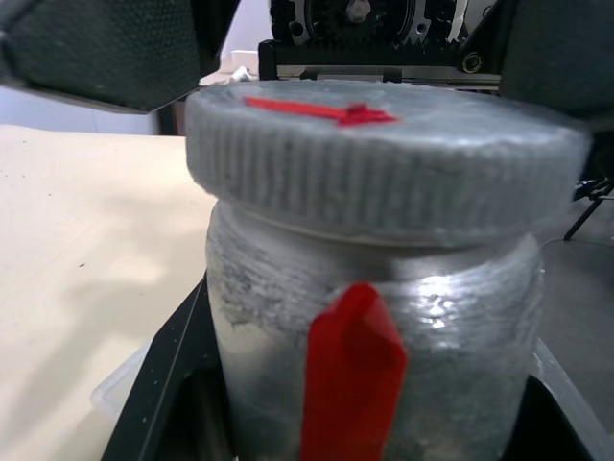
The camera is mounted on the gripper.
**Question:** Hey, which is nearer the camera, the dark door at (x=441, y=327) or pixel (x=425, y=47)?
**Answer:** I'd need a view that shows the dark door, and this one doesn't.

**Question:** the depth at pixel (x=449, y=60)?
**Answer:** Depth: 106 millimetres.

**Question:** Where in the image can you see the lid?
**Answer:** (x=384, y=158)

